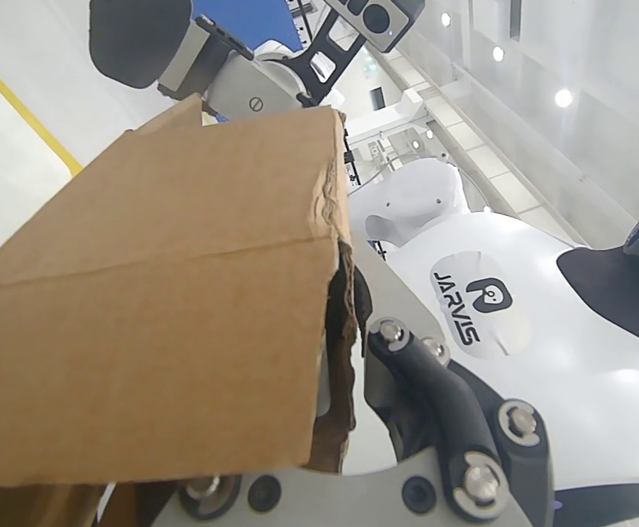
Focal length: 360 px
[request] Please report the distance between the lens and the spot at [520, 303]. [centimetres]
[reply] ~26.9 centimetres
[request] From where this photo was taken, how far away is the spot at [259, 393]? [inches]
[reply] ~2.5 inches
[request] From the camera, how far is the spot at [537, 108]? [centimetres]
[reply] ~516.6 centimetres
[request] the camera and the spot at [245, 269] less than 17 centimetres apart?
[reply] yes
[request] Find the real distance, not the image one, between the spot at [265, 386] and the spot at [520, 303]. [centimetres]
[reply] ~26.2 centimetres
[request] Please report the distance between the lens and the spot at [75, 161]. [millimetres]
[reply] ~1564 millimetres
